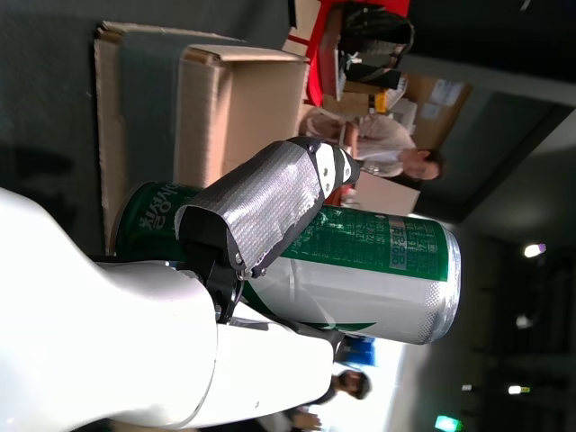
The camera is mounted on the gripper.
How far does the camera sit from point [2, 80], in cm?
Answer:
18.7 cm
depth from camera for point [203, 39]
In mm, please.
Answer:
274 mm
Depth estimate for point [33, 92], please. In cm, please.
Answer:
20.5 cm
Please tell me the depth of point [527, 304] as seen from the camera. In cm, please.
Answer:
479.1 cm
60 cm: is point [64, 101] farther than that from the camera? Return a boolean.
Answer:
False
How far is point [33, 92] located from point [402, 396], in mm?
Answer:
5373 mm
